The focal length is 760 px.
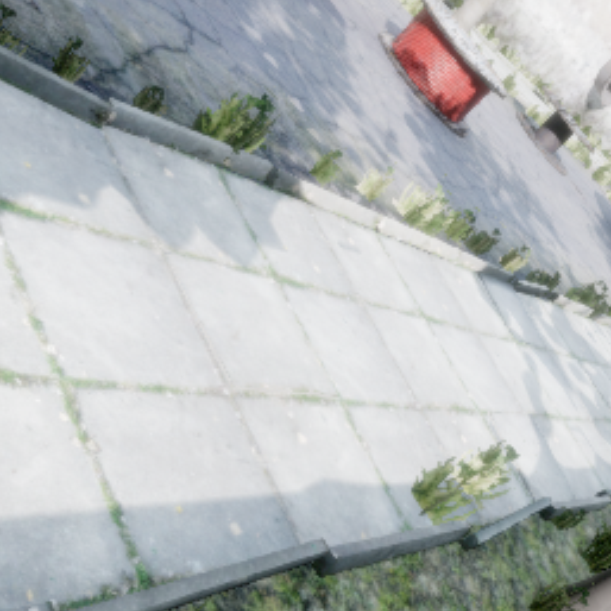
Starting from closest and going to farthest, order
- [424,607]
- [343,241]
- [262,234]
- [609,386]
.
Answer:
1. [424,607]
2. [262,234]
3. [343,241]
4. [609,386]

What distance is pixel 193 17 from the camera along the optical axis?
7456 millimetres

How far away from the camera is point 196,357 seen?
161 inches

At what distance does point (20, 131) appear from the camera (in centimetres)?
437

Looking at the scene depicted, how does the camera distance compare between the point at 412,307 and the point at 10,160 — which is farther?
the point at 412,307

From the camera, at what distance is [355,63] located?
10948mm

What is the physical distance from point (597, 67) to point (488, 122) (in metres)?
16.1

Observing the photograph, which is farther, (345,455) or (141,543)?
(345,455)

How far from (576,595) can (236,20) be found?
632 cm

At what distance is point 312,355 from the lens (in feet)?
16.2

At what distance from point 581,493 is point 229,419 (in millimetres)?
4393

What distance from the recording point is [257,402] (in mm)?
4194

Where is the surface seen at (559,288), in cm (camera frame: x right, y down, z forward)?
(392, -18, 1179)

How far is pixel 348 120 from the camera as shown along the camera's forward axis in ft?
29.6

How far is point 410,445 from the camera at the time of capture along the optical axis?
16.7ft

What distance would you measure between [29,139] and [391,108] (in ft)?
23.5

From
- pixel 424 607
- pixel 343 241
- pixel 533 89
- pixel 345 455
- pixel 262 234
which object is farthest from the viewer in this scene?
pixel 533 89

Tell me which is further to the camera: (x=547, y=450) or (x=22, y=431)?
(x=547, y=450)

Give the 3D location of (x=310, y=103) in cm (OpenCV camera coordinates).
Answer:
(8, -192, 838)

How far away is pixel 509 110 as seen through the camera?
20182mm

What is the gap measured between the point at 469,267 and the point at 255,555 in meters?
6.00

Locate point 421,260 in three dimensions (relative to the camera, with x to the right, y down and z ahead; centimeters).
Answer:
(118, -38, 781)

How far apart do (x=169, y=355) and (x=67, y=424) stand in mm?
866
